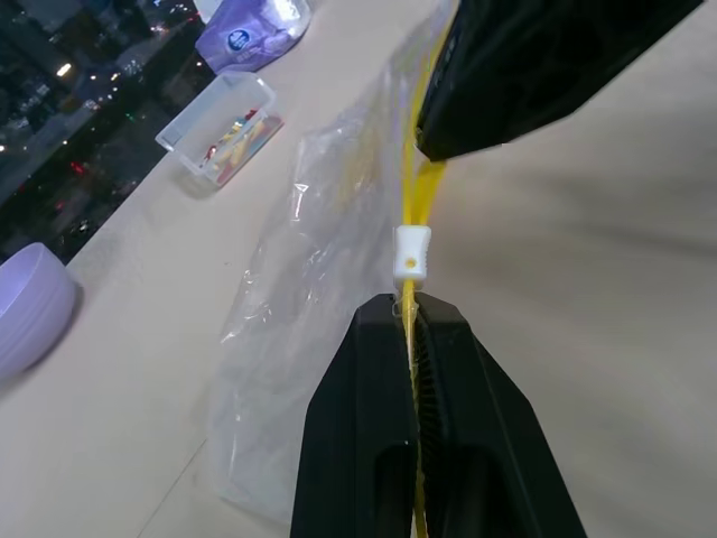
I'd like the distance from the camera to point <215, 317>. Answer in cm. About 25.6cm.
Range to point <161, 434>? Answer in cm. Looks like 22.0cm.
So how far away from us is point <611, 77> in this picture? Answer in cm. I'd say 7.4cm.
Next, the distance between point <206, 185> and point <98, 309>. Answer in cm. Somewhere around 14.0cm.
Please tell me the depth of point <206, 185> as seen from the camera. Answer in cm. Point <206, 185> sits about 40.8cm away.
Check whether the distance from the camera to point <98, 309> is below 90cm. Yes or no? yes
